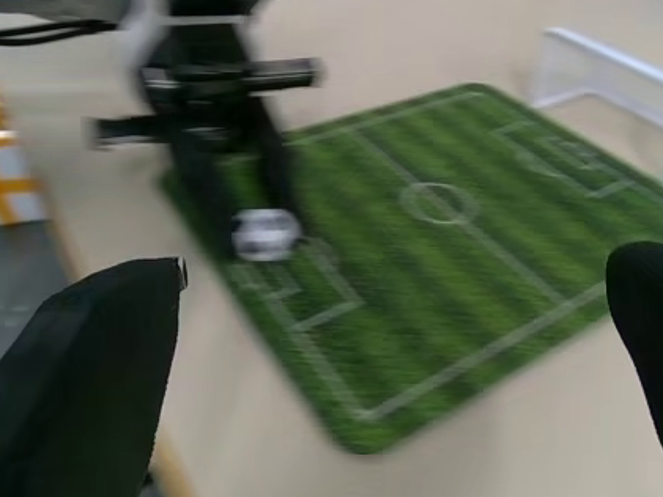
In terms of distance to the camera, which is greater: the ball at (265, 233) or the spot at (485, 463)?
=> The farther one is the ball at (265, 233).
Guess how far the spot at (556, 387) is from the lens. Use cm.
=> I'd say 22.0 centimetres.
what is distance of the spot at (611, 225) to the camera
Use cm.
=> Approximately 29.2 centimetres.
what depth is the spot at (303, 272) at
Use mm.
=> Approximately 268 millimetres.
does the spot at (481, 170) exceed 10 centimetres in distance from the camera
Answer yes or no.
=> yes
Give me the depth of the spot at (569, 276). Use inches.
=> Approximately 10.4 inches.
